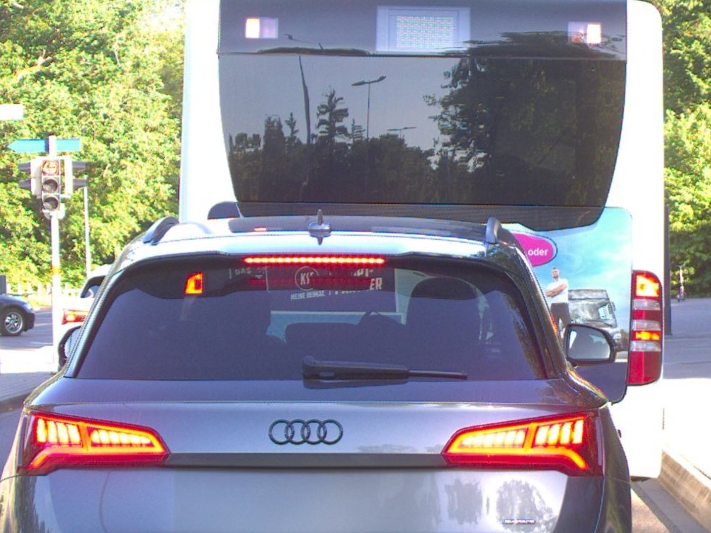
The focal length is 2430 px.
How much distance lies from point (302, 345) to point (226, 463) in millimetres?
385

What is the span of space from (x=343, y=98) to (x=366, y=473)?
19.4 ft

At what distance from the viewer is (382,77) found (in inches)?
489

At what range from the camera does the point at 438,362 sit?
666 cm

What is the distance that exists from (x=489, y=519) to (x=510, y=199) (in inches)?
231

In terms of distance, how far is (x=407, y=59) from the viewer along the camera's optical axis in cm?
1236

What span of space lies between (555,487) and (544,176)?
18.9 feet

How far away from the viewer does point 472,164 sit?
1238 centimetres

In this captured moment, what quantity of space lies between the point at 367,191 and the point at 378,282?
212 inches

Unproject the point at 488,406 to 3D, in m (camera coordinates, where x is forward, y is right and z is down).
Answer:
(6.57, 0.36, 0.38)

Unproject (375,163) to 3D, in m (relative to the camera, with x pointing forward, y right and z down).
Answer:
(12.39, 0.10, -0.52)

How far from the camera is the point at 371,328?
673cm

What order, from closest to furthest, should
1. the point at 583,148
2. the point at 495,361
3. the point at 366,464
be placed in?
the point at 366,464
the point at 495,361
the point at 583,148

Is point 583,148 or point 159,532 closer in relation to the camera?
point 159,532

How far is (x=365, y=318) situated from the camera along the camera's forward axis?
6601 mm

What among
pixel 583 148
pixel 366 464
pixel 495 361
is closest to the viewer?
pixel 366 464

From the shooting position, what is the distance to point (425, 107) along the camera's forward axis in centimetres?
1234

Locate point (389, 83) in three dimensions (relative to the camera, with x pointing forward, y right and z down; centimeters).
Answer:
(1235, 17, -93)

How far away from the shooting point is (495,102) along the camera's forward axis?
40.3 ft

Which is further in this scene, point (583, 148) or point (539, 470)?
point (583, 148)

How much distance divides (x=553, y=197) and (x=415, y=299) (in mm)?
5519

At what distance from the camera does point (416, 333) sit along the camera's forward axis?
6.77 meters
